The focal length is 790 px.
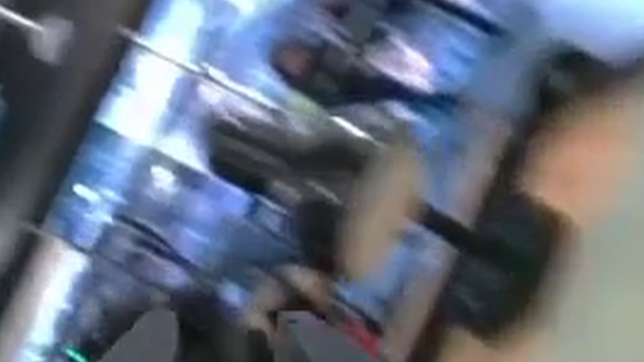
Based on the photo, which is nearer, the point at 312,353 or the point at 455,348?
the point at 312,353

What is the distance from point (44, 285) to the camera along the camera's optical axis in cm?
361.0

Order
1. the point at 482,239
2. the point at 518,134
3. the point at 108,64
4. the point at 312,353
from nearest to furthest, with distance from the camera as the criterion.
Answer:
1. the point at 312,353
2. the point at 482,239
3. the point at 518,134
4. the point at 108,64

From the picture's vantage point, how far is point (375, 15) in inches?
144.85

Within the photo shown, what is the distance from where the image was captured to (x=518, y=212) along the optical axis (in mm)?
700

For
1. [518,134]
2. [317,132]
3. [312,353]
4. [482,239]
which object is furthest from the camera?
[518,134]

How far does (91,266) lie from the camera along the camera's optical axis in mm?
3613

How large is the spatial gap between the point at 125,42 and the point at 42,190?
32.04 inches

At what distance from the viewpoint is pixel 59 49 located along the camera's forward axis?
3.73 meters

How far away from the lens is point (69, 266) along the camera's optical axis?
3.62 meters

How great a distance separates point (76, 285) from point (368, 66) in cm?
167.4

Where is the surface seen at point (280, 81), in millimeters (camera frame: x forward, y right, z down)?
(3673, -199, -452)

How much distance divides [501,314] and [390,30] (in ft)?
10.18

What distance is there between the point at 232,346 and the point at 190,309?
0.04m

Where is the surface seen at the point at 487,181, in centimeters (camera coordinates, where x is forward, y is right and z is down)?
(85.6, 16.4, 0.1)

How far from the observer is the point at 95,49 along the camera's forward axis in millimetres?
3722

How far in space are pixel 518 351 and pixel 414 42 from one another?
10.251 feet

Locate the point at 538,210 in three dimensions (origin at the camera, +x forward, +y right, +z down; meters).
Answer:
(0.682, 0.170, 0.025)

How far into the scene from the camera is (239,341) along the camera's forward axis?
60.5 cm

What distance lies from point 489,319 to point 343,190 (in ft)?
0.60

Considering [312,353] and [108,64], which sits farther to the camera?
[108,64]

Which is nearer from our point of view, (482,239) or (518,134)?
(482,239)

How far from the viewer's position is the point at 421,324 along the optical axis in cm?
81.5
